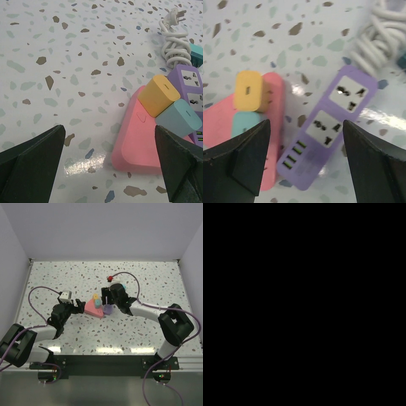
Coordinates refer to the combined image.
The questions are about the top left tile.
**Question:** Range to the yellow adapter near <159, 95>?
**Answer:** 211 mm, roughly.

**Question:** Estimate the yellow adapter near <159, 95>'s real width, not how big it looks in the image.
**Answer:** Approximately 48 mm.

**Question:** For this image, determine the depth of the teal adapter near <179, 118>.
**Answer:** Depth: 201 mm.

